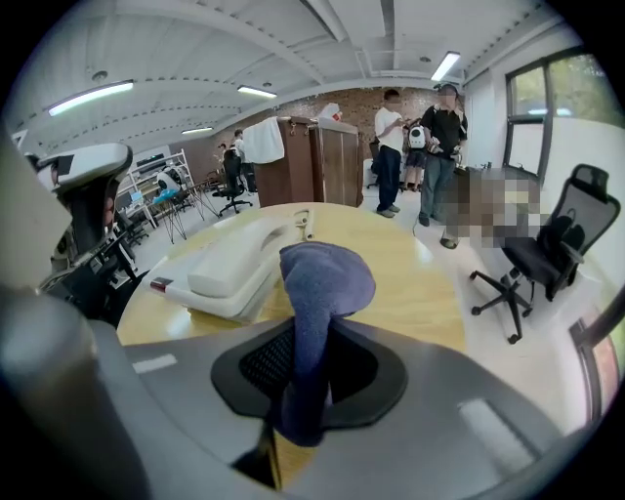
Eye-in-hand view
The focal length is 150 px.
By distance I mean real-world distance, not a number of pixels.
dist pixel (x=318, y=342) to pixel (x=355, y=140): 5.5 feet
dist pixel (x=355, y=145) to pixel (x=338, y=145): 1.3 feet
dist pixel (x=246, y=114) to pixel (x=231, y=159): 10.3 feet
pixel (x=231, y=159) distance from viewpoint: 6.8 feet
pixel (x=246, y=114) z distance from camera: 11.5 feet
